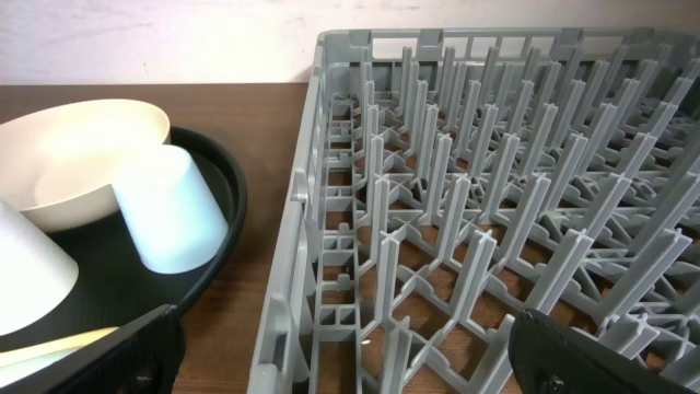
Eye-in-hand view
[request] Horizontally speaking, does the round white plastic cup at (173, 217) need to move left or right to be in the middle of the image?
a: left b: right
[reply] b
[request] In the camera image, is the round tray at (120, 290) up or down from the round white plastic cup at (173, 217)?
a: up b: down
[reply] b
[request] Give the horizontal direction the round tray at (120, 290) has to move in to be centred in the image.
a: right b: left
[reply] a
